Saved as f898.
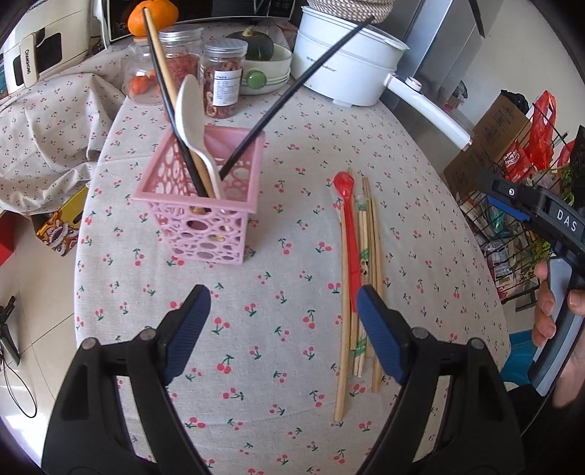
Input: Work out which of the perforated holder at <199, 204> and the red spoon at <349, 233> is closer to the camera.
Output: That would be the perforated holder.
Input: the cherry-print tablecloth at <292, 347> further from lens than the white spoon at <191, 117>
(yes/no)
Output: Yes.
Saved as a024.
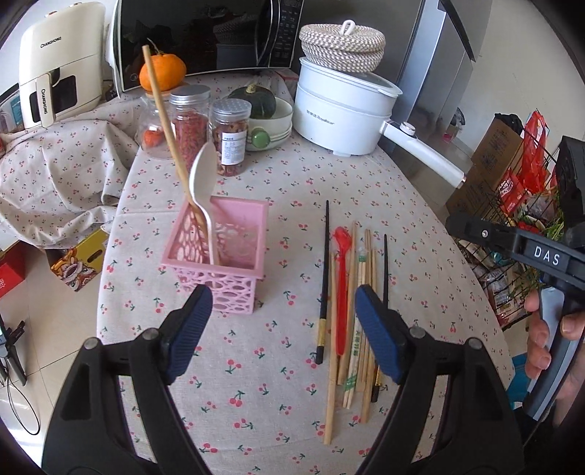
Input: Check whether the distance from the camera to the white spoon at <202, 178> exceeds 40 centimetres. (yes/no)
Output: No.
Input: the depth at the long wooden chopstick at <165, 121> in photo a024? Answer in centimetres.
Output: Maybe 13 centimetres.
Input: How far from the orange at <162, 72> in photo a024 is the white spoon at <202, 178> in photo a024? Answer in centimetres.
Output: Estimated: 26 centimetres.
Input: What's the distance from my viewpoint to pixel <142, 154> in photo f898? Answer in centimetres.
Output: I'd say 24 centimetres.
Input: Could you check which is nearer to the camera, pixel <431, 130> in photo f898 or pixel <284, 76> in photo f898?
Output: Going with pixel <284, 76> in photo f898.
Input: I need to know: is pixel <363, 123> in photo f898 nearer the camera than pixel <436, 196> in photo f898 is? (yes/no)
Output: No.
